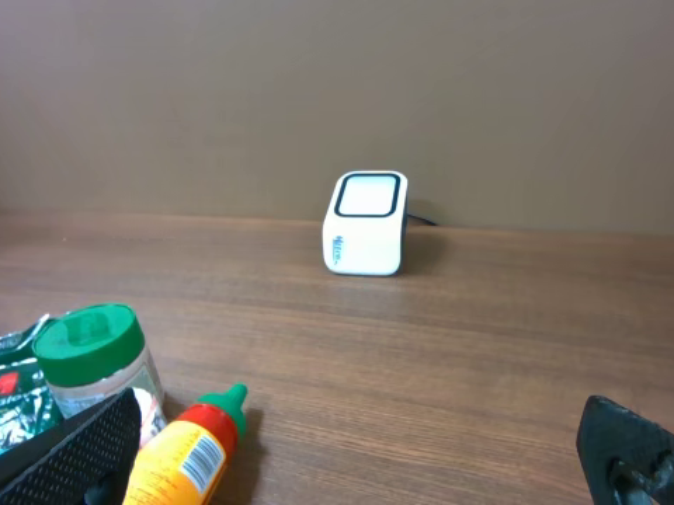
Question: To crop away whatever lies beyond the green ribbed cap at (90,342), on the side opposite the ribbed green nozzle at (228,400), which edge of the image would you trim, left or right?
Answer: left

Question: To approach the ribbed green nozzle at (228,400) from the side facing the green ribbed cap at (90,342), do I come in from the right or left, in the camera view?
Answer: left

